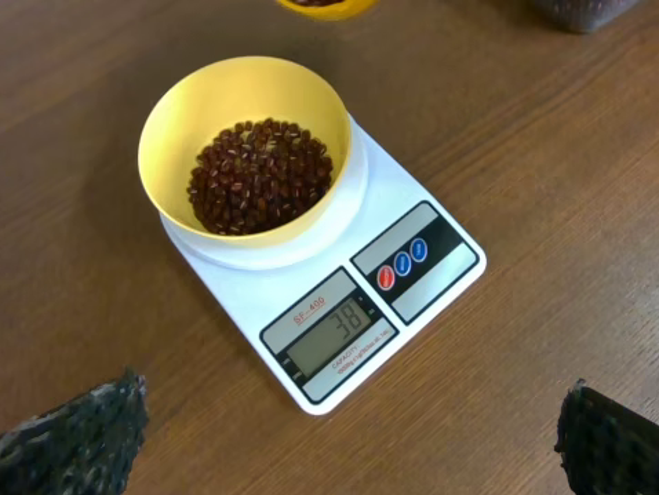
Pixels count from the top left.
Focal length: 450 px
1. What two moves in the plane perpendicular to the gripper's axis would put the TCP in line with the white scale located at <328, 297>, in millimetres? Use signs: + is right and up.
(-19, -79)
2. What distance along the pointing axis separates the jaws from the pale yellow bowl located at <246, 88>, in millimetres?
232
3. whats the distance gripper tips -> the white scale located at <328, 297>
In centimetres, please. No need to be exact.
19
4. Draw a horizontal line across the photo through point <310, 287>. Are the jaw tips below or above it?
below
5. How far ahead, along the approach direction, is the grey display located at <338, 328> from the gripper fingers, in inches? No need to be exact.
6
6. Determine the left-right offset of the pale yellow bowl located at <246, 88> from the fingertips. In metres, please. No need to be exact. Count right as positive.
-0.07
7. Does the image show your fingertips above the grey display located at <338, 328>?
no
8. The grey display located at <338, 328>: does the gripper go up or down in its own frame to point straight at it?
down
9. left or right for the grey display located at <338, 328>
left
